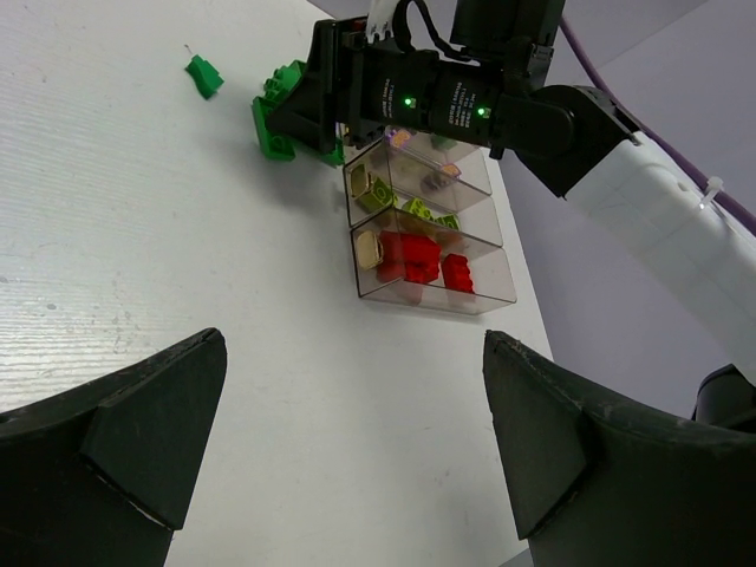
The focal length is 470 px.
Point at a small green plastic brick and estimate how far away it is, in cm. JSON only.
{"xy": [208, 82], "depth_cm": 41.6}
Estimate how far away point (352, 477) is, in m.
0.406
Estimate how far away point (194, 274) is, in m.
0.363
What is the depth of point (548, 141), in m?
0.304
